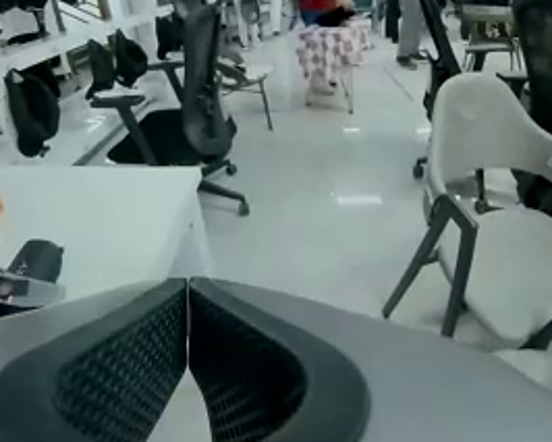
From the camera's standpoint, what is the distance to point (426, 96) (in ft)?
5.073

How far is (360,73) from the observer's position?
9.959 feet

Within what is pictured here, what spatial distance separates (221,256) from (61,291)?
110.7 centimetres

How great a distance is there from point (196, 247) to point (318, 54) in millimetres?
1938

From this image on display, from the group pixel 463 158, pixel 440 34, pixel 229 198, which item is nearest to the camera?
pixel 463 158

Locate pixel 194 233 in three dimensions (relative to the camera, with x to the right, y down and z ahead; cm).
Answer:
(-15.4, 2.8, 60.0)

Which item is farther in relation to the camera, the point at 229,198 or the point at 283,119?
the point at 283,119

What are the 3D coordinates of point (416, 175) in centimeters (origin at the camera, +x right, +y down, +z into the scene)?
(77.8, -22.0, 174.3)

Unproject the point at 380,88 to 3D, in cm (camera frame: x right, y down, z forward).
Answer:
(100.2, -114.7, 272.0)

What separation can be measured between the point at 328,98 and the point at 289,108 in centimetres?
38.0

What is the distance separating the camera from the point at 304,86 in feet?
9.495

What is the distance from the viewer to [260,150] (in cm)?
208.1

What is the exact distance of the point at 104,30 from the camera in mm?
962

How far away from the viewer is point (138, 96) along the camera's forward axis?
1053 mm

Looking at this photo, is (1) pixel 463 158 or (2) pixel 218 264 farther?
(2) pixel 218 264

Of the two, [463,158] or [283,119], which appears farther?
[283,119]

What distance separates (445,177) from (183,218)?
640 mm

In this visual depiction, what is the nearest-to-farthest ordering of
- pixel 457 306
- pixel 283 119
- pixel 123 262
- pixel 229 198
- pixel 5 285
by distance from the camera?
pixel 5 285 < pixel 123 262 < pixel 457 306 < pixel 229 198 < pixel 283 119

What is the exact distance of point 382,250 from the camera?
142.9 centimetres

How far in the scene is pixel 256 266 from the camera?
140.2 centimetres

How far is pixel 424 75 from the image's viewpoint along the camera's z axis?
9.330 feet

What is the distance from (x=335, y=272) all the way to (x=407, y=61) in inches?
106.95

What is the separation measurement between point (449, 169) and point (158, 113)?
4.590ft
